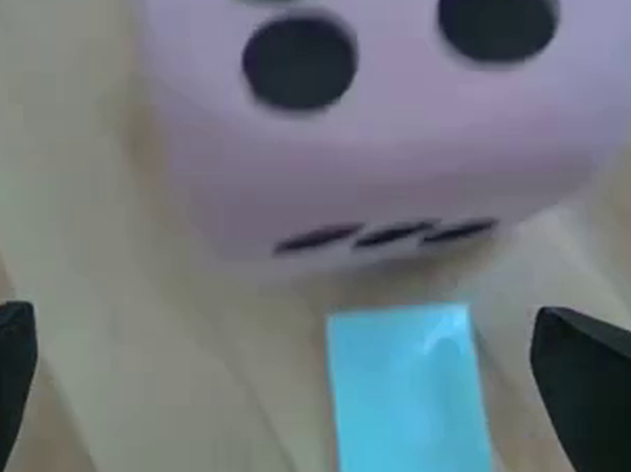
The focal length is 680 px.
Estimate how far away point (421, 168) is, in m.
0.10
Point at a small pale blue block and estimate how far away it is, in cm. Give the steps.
Location: (410, 406)
Edge pixels: (334, 416), (483, 400)
Apparent size = √((483 − 334)² + (416 − 400)²) = 150 px
Physical size ≈ 3.2 cm
Depth = focal length × physical size ÷ apparent size = 680 × 3.2 ÷ 150 = 14.5 cm
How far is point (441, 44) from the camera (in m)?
0.10
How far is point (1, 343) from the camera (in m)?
0.09
